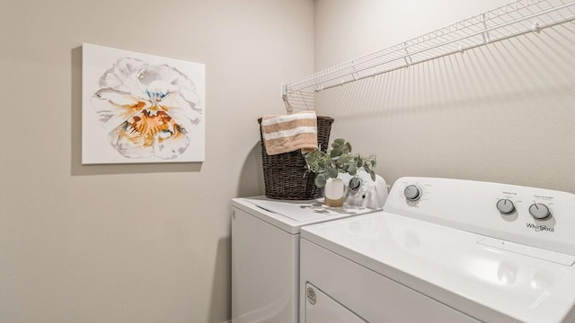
(1) Need to know the nearer one: the surface at column 314, row 275 or the surface at column 26, row 173. Tell me briefly.
Solution: The surface at column 314, row 275, I think.
(2) Is the green eucalyptus plant less than 0.87 m from the camera?
Solution: Nope
(3) Estimate the camera's range to the surface at column 366, row 9. Answer in a sentence.
Solution: The depth is 1.83 m.
(4) From this vantage point, how far off is the dark wicker basket located at column 293, row 169? Answer in a sentence.
Solution: I'd estimate 1.72 m.
(5) distance from the striped towel located at column 289, row 133 to the canvas wall art located at column 141, row 108? Tell me briefly.
Solution: Close to 0.73 m.
(6) Camera distance of the striped towel? Tell me briefly.
Solution: Maybe 1.65 m.
(7) How far apart are the green eucalyptus plant located at column 338, row 162 and the dark wicker basket located at column 293, row 169 in real space, point to point? Tell me briefly.
Solution: Just about 0.28 m.
